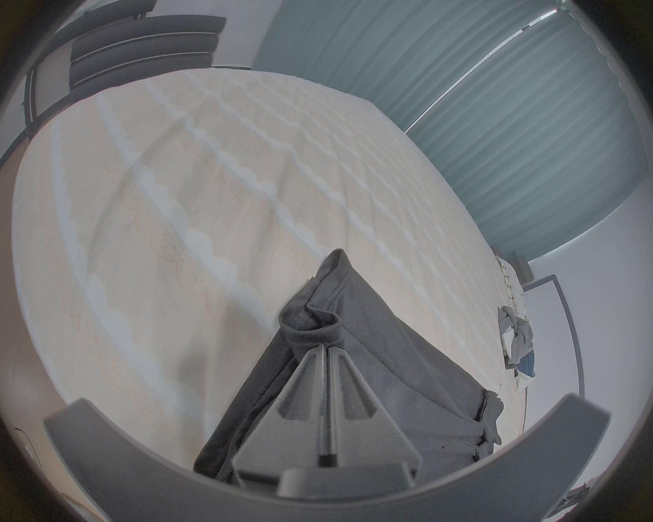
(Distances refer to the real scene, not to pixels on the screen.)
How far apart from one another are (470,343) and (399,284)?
9.53 inches

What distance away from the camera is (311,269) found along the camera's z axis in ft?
0.486

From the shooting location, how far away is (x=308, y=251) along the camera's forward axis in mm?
154

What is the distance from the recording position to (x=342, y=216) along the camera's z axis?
0.648 feet

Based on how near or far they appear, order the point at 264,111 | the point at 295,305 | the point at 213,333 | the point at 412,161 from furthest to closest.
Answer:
the point at 412,161 > the point at 264,111 > the point at 295,305 > the point at 213,333

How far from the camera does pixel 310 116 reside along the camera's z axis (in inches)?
11.33

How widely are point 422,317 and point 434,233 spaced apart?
22.6 centimetres

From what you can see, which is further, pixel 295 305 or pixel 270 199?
pixel 270 199

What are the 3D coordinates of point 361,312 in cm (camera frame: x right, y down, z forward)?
(3.2, 4.5, 15.1)

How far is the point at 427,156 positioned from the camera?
1.131 m

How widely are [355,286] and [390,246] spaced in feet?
0.329

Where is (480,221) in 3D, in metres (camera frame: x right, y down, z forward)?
(1.365, -0.351, 1.214)

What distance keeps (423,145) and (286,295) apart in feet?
5.041

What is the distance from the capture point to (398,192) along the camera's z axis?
0.327 metres

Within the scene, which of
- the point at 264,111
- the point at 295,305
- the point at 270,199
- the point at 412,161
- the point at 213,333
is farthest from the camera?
the point at 412,161

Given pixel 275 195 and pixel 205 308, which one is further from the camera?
pixel 275 195

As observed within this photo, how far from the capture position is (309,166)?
0.208 meters

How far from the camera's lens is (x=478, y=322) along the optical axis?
324 millimetres

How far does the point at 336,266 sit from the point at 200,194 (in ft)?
0.432

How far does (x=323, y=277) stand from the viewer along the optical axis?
0.148m

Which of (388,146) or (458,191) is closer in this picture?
(388,146)

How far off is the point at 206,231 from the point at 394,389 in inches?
8.07

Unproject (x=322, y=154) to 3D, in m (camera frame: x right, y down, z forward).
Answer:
(-0.003, -0.159, 0.238)
